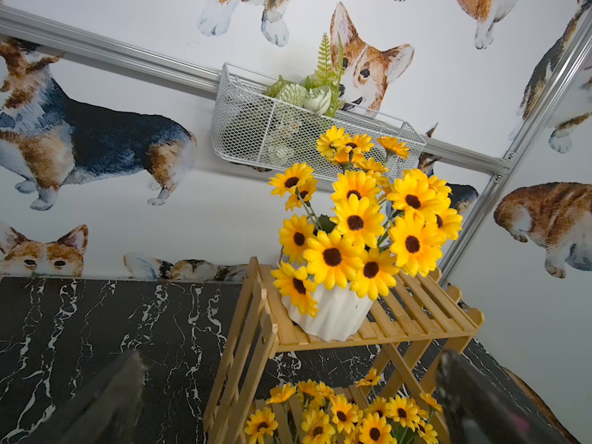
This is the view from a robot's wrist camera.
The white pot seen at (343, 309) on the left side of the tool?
no
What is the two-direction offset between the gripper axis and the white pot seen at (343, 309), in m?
0.047m to the right; 0.117m down
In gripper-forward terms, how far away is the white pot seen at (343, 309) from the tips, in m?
roughly 0.134m
